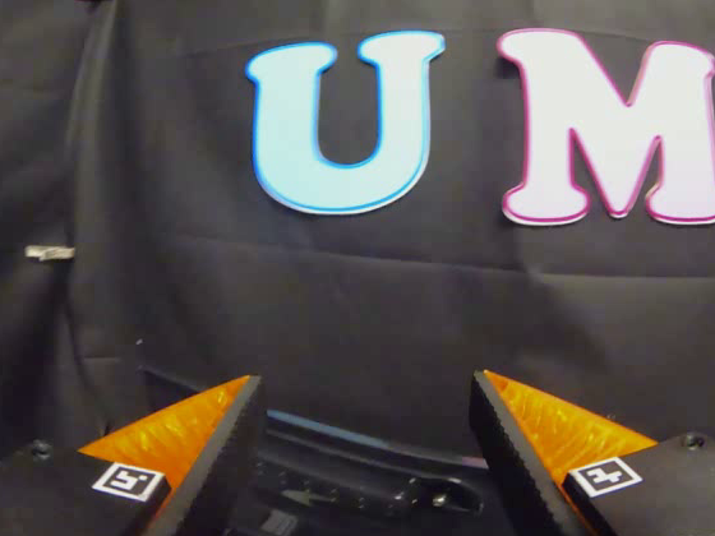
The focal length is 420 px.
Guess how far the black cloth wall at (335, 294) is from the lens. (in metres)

0.606 m.

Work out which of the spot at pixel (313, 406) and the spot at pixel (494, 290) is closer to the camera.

The spot at pixel (494, 290).

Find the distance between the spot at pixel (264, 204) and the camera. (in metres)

0.624 m.

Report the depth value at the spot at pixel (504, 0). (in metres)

0.462 m.

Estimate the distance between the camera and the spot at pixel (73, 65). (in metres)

0.678 m.

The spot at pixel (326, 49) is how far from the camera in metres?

0.558 m.

